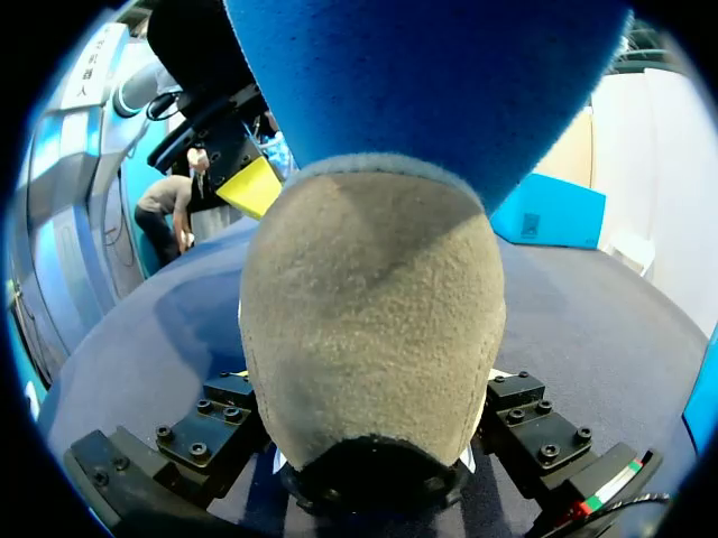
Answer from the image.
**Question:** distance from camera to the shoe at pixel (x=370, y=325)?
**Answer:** The camera is separated from the shoe at pixel (x=370, y=325) by 5 cm.

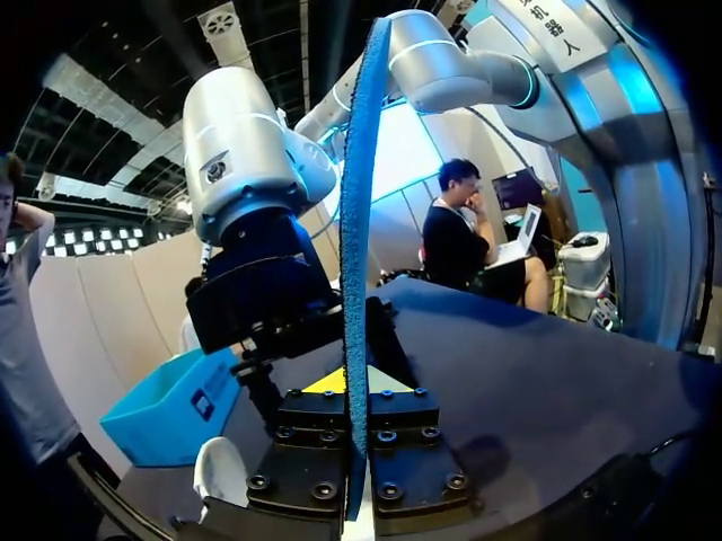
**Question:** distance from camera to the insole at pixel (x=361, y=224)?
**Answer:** The camera is separated from the insole at pixel (x=361, y=224) by 6 cm.

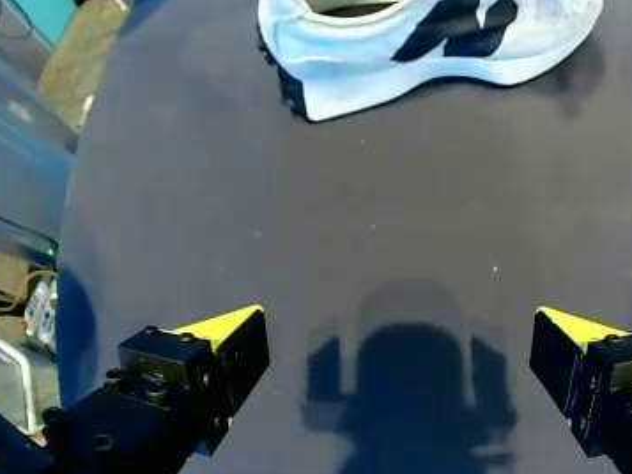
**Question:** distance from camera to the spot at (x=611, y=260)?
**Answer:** The camera is separated from the spot at (x=611, y=260) by 20 cm.

